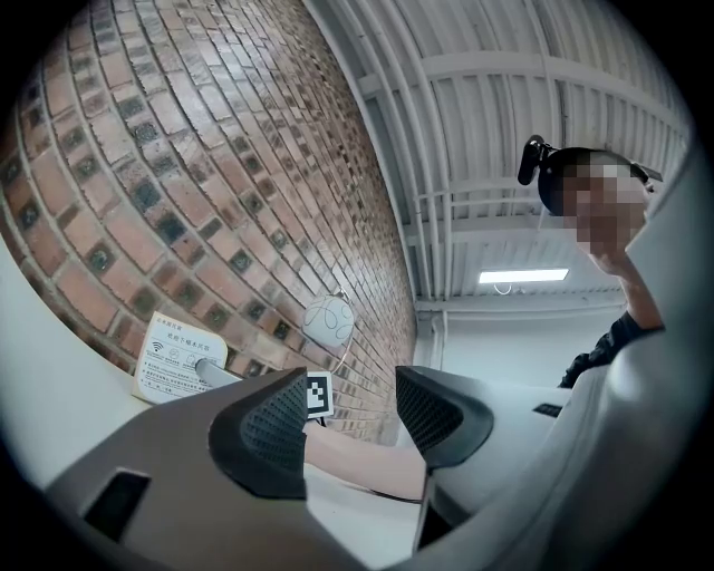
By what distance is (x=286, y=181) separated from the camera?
424mm

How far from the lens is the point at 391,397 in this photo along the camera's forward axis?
4.793ft

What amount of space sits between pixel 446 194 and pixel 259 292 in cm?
166.0

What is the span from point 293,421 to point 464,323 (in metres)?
3.325

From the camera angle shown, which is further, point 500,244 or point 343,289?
point 500,244

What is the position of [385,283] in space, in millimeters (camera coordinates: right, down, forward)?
(255, 19, 1211)

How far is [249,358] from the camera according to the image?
1.091 ft

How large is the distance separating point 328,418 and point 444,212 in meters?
1.824

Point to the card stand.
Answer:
[176, 360]

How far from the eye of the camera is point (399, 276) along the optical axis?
1642 millimetres

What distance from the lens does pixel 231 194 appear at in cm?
29.5

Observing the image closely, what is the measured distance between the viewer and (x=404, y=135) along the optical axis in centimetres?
104.7

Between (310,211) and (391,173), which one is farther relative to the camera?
(391,173)

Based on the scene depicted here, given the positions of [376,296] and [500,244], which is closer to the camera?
[376,296]

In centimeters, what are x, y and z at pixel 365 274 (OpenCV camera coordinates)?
(7.9, -3.4, 89.1)

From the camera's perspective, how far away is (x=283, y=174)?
0.415m

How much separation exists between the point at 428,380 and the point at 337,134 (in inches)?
37.71

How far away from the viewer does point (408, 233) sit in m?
2.002
